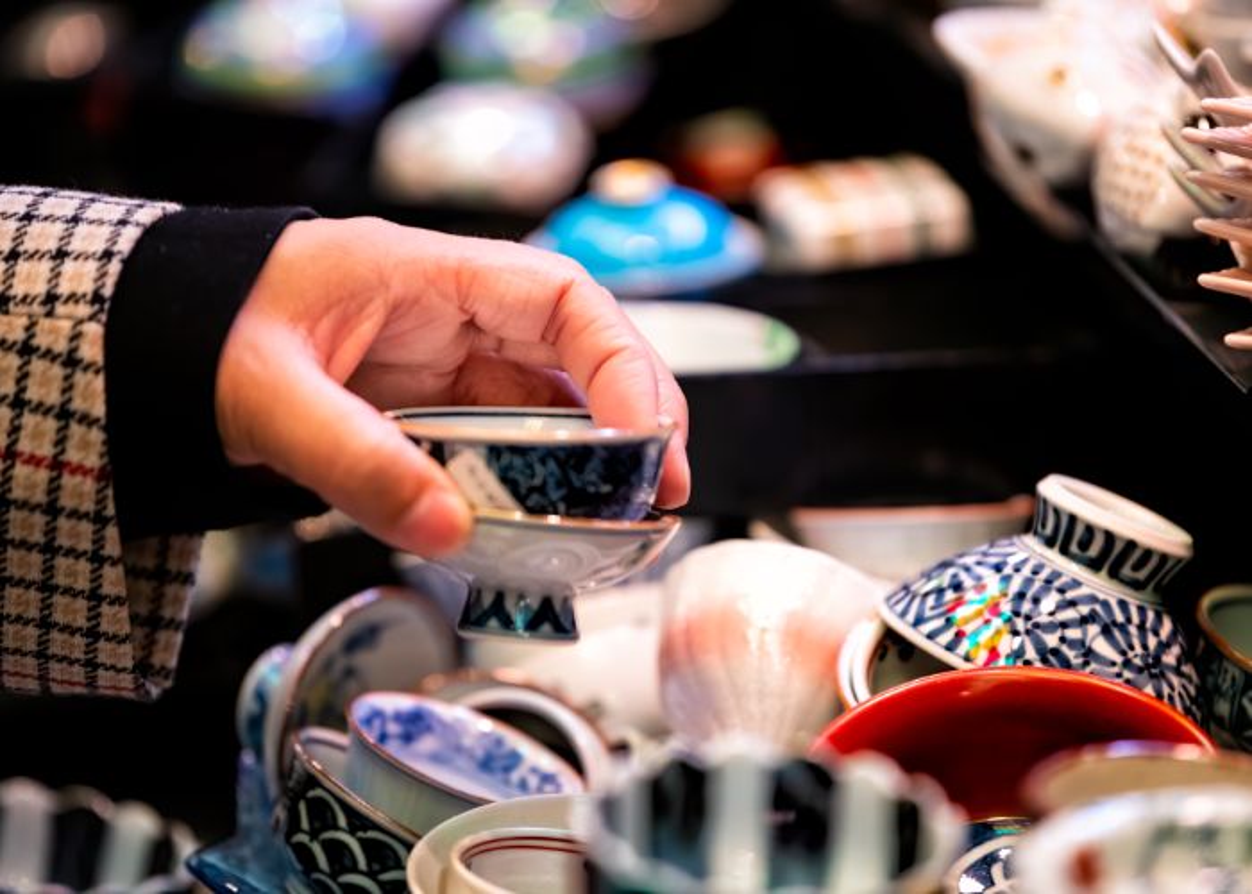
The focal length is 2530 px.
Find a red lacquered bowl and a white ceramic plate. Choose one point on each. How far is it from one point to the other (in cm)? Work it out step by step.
Red lacquered bowl: at (998, 728), depth: about 72.3 cm
White ceramic plate: at (712, 337), depth: about 125.2 cm
Gap across the image: about 14.9 cm
Depth gap = 125.2 - 72.3 = 52.9 cm
Distance = sqrt(gap across the image^2 + depth gap^2) = sqrt(14.9^2 + 52.9^2) = 55.0 cm
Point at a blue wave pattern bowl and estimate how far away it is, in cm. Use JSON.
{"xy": [1063, 598], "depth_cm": 75.4}
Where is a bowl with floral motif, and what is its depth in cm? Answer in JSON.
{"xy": [542, 458], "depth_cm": 68.1}
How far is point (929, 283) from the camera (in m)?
1.31
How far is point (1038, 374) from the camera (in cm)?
108.9
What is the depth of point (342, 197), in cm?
167.2
